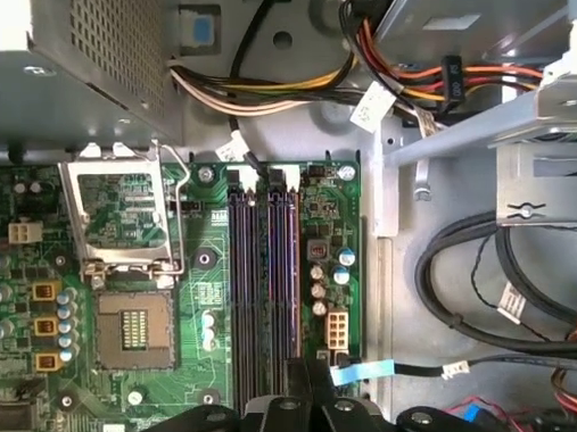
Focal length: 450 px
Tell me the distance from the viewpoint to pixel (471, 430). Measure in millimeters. About 101 millimeters from the camera.
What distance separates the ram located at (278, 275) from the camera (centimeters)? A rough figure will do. That's 23 centimeters.
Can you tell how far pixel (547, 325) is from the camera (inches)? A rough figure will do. Roughly 9 inches from the viewpoint.
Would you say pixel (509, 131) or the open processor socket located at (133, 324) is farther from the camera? The open processor socket located at (133, 324) is deeper.
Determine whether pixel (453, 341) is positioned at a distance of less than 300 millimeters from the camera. Yes.
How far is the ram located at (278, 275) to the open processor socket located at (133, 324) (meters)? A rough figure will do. I'd say 0.08 meters.
